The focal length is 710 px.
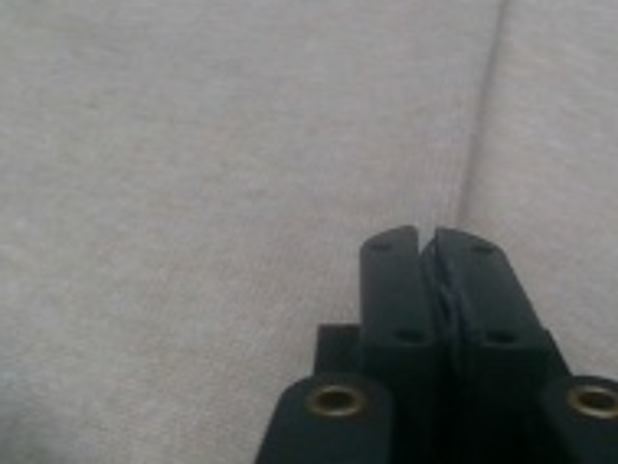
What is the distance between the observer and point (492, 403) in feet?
0.25

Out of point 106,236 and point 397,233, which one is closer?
point 397,233

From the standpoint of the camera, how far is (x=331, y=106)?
0.514 feet

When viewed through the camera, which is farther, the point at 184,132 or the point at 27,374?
the point at 184,132

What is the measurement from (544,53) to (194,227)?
3.47 inches

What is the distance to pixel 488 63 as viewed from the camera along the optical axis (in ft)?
0.52

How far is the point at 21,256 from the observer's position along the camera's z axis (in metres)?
0.13

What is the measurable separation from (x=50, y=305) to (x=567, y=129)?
0.338ft

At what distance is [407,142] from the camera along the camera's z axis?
146mm

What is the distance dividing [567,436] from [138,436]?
2.33 inches

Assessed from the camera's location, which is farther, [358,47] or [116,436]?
[358,47]

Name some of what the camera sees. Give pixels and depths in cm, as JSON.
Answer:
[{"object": "knit", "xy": [168, 122], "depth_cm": 16.1}]

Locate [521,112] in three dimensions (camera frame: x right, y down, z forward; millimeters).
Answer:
(45, -25, 148)

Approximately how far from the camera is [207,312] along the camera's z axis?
0.377 ft

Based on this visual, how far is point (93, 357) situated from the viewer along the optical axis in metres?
0.11

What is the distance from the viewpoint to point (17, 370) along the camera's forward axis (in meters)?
0.11

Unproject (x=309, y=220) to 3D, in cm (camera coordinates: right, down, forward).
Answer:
(0.0, -0.2, 12.9)

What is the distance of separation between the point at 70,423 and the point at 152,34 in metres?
0.11
